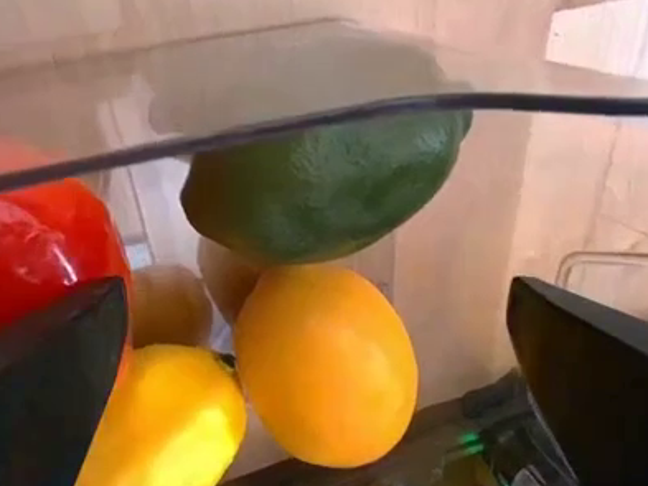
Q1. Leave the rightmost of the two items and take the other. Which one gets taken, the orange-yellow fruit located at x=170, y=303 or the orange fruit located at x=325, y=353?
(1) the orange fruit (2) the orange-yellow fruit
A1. 2

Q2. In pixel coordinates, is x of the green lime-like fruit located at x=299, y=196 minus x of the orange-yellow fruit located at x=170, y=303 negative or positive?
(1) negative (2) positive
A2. 2

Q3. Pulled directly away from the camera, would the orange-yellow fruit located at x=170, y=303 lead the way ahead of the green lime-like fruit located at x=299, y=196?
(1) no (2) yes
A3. 2

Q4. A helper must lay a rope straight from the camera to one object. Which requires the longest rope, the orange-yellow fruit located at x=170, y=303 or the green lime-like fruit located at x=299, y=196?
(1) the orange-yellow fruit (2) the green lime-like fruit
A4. 1

